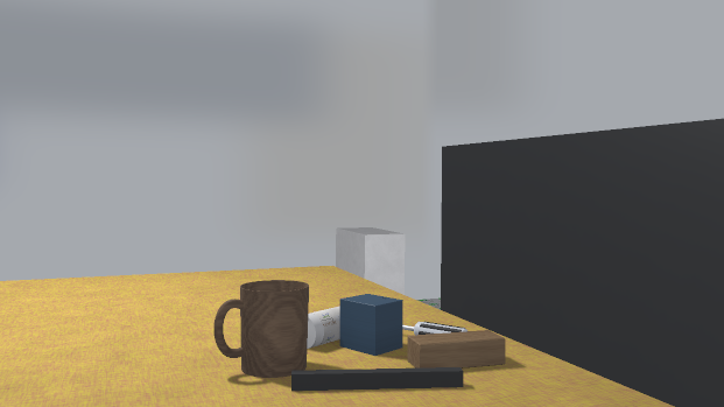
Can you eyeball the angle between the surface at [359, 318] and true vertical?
0°

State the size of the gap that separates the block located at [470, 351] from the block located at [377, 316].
4.3 cm

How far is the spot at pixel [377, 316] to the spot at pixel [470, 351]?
12.0 cm

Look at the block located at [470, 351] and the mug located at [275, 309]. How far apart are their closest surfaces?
11.8 cm

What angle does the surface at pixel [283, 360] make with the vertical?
2°

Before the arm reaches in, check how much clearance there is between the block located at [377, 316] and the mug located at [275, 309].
7.6 cm

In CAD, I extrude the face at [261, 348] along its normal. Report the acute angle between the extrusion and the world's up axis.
88°

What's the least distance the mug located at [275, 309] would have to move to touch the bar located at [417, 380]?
3.3 cm

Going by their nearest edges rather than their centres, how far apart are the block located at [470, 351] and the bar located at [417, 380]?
3.9 cm

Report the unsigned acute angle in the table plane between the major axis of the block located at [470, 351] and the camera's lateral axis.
16°

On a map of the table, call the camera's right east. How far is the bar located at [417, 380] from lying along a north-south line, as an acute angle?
86°

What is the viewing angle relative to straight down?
88°

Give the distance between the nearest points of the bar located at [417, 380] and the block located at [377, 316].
10.5 cm

